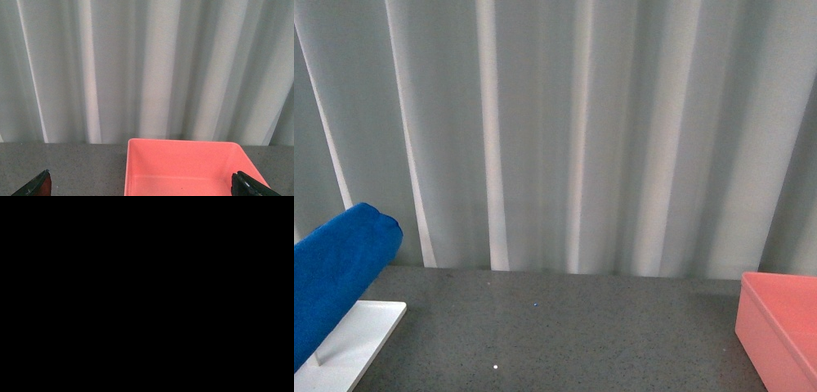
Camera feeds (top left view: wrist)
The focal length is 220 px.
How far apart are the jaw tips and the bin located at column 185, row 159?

About 423 millimeters

